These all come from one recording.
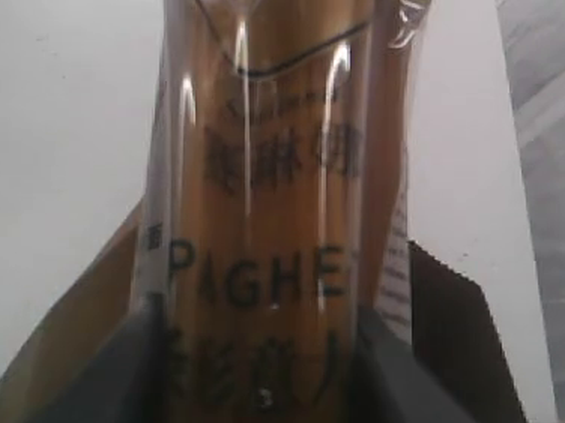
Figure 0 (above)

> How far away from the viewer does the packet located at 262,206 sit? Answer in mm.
97 mm.
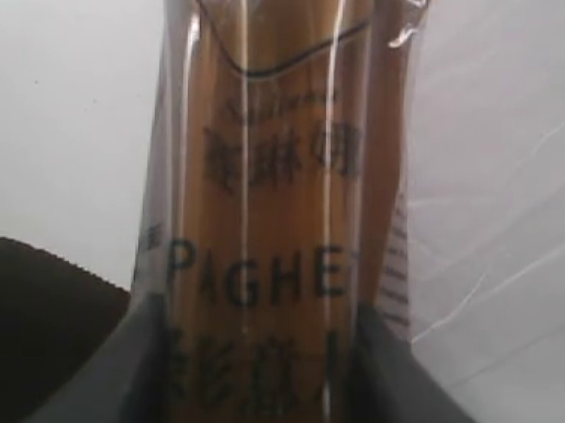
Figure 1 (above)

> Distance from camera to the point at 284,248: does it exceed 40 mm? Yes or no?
Yes.
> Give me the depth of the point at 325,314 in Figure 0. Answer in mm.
98 mm.
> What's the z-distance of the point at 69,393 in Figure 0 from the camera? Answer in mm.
87 mm.
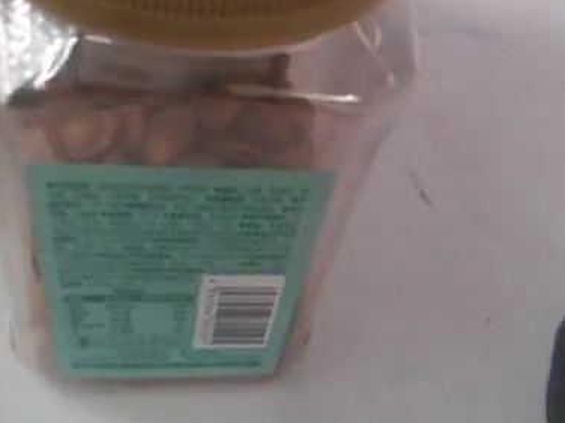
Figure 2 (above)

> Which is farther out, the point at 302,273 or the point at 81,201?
The point at 302,273.
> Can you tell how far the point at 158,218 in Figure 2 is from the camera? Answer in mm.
154 mm.
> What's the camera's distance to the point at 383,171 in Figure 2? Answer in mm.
297 mm.
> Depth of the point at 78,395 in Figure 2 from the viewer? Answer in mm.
226 mm.
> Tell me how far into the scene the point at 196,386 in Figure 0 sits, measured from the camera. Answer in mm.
98 mm.
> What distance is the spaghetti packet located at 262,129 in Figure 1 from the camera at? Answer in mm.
97 mm.
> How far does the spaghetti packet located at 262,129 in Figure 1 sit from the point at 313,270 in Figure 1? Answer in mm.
20 mm.
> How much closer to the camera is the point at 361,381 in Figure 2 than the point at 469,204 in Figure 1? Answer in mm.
410 mm.
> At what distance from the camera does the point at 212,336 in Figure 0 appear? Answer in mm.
97 mm.
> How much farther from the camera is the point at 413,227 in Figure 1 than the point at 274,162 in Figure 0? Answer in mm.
603 mm.
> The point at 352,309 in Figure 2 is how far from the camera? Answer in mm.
257 mm.
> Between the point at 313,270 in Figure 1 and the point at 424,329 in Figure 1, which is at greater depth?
The point at 424,329 in Figure 1.
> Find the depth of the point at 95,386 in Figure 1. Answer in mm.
88 mm.
